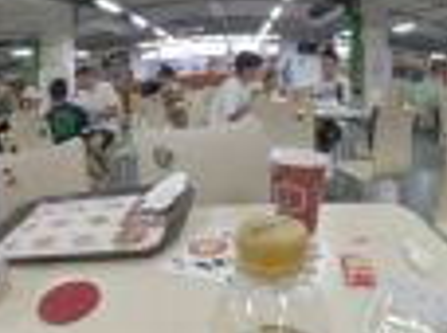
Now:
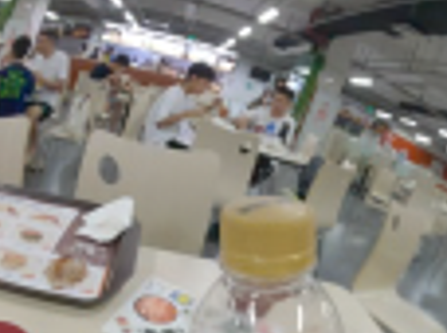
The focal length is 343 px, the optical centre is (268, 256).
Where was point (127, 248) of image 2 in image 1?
[180, 208]
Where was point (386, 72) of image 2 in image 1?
[423, 12]
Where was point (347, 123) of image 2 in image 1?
[407, 72]
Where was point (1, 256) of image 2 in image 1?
[73, 240]
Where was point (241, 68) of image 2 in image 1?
[288, 47]
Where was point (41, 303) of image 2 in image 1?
[106, 262]
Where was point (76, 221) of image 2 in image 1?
[138, 202]
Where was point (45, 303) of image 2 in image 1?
[110, 261]
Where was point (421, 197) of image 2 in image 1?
out of view
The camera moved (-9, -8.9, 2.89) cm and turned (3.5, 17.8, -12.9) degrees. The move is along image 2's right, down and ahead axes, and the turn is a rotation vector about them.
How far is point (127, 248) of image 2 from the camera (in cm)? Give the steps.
In image 1: (180, 208)
Lens distortion: too large to triangulate
Estimated depth ≈ 46.8 cm
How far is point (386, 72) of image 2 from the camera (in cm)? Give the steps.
In image 1: (423, 12)
Lens distortion: too large to triangulate
Estimated depth ≈ 680.2 cm
